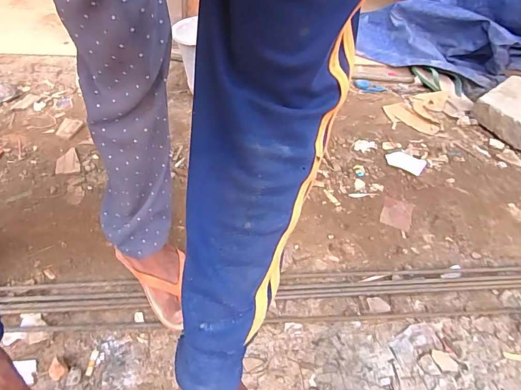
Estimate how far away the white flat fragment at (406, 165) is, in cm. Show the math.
Endpoints: (386, 154), (424, 170)
Real size ≈ 11.5 cm
Apparent size = √((424 − 386)² + (170 − 154)²) = 41 px
Focal length ≈ 370 px
Distance = focal length × real size / apparent size = 370 × 11.5 / 41 = 103.8 cm
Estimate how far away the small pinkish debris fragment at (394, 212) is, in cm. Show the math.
Endpoints: (381, 211), (411, 220)
Real size ≈ 7.8 cm
Apparent size = √((411 − 381)² + (220 − 211)²) = 31 px
Distance = focal length × real size / apparent size = 370 × 7.8 / 31 = 93.1 cm
